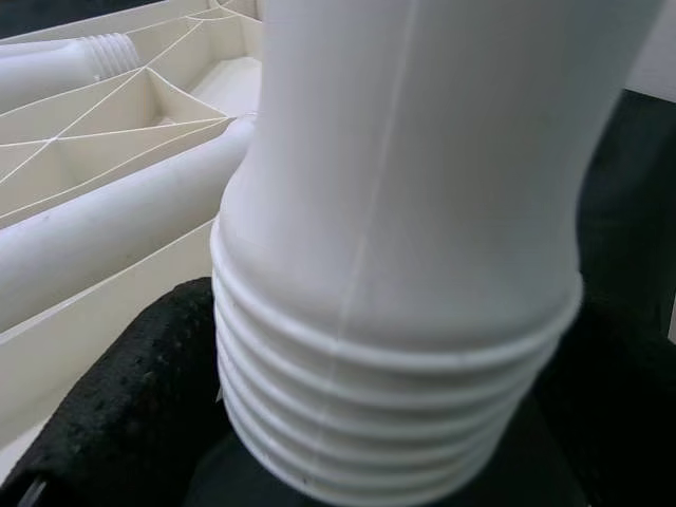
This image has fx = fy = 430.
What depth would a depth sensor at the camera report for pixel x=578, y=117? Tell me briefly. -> 1.9 in.
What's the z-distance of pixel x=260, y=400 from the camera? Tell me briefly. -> Roughly 2.5 in.
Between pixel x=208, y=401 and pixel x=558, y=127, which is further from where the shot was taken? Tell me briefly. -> I'd go with pixel x=208, y=401.
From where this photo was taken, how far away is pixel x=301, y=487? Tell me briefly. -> Maybe 2.7 in.
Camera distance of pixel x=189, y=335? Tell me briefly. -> 2.7 in or so.
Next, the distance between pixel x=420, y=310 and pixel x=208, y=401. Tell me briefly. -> I get 1.6 in.
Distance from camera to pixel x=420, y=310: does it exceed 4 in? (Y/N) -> N
